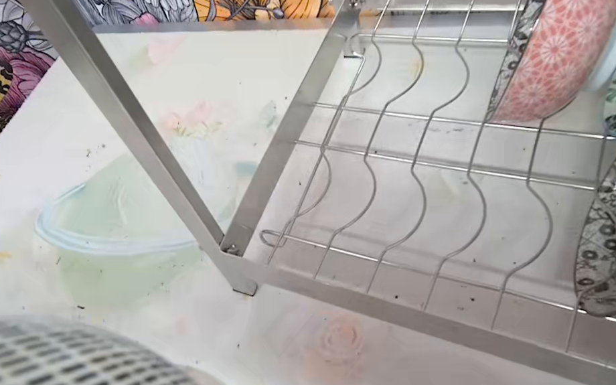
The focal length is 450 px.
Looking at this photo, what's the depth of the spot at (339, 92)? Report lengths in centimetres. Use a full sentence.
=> The camera is separated from the spot at (339, 92) by 46.9 centimetres.
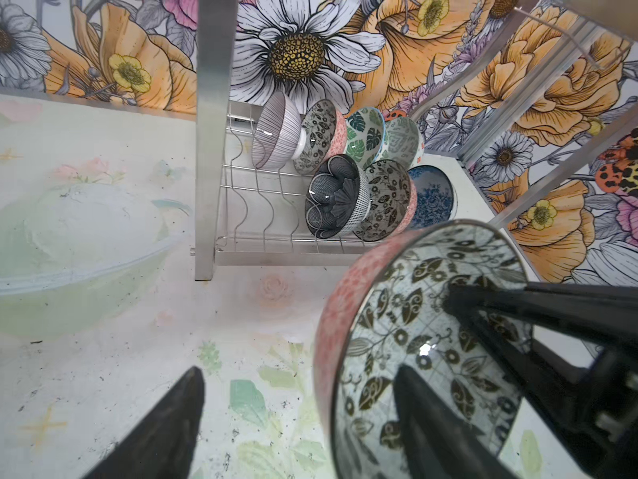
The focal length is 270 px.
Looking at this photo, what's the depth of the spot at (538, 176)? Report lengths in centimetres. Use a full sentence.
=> The camera is separated from the spot at (538, 176) by 67.4 centimetres.
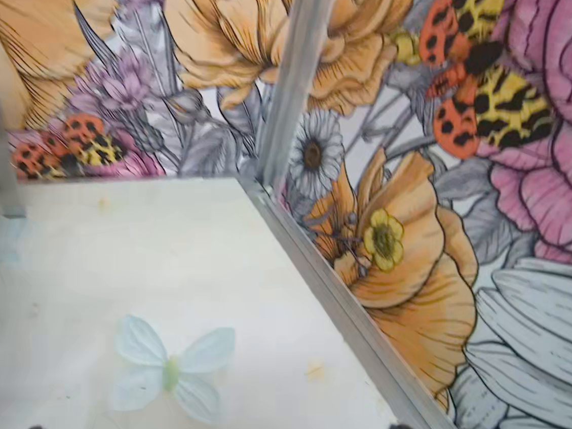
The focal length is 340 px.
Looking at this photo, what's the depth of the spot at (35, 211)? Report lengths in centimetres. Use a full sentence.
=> The camera is separated from the spot at (35, 211) by 34.9 centimetres.
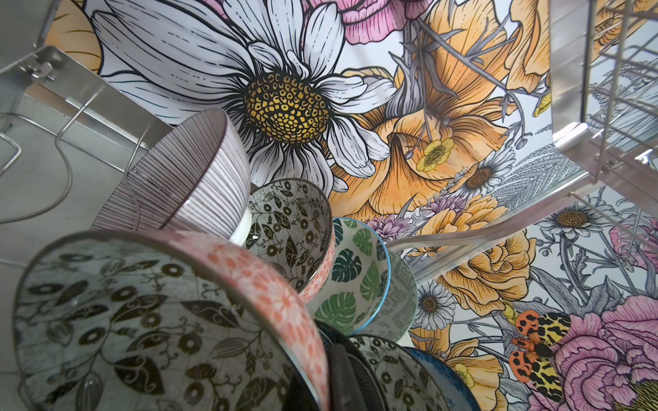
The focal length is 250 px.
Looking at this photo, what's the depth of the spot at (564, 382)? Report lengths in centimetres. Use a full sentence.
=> The camera is separated from the spot at (564, 382) by 47.0 centimetres.
